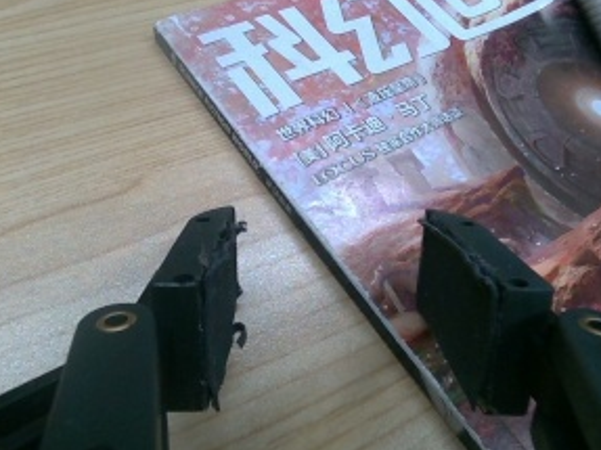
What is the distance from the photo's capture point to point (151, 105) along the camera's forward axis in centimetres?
13.5

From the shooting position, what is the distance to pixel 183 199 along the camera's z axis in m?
0.12

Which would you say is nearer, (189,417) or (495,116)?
(189,417)

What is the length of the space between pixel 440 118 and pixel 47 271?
120 millimetres

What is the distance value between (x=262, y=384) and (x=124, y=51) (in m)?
0.11

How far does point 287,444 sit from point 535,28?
175 millimetres

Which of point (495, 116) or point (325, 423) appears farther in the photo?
point (495, 116)

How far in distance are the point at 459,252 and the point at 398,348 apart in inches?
1.53

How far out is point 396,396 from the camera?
0.10 metres

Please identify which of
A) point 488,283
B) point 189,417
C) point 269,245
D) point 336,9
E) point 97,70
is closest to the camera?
point 488,283

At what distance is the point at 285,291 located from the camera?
11.2 cm

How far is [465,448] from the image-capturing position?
0.329 feet

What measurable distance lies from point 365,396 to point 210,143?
80 millimetres

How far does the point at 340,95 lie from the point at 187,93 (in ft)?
0.16

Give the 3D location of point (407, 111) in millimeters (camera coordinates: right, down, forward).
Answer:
(33, -36, 144)

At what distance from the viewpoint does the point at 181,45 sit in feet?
0.47

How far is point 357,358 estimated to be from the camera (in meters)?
0.11

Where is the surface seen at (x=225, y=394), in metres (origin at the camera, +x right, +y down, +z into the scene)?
(-0.016, 0.036, 0.097)

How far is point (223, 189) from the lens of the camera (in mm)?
124

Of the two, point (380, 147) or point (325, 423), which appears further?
point (380, 147)

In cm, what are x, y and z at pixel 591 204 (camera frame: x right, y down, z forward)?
(8.6, -0.6, 13.7)

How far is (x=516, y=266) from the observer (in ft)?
0.22

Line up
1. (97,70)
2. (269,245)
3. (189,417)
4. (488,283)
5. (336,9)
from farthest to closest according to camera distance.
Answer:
(336,9) > (97,70) > (269,245) > (189,417) > (488,283)
